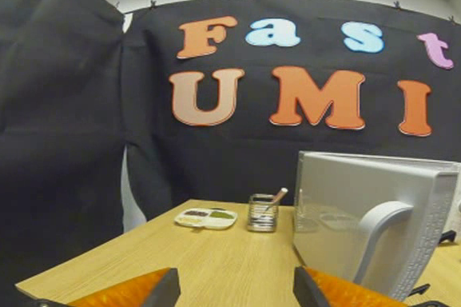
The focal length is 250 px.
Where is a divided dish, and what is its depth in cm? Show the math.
Pixel: (205, 217)
Endpoints: (174, 219), (236, 219)
Apparent size = 236 - 174 = 62 px
Physical size: about 18.3 cm
Depth = focal length * physical size / apparent size = 250 * 18.3 / 62 = 73.8 cm
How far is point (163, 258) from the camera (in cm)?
46.7
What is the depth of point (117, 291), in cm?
11.0
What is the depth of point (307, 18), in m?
0.960
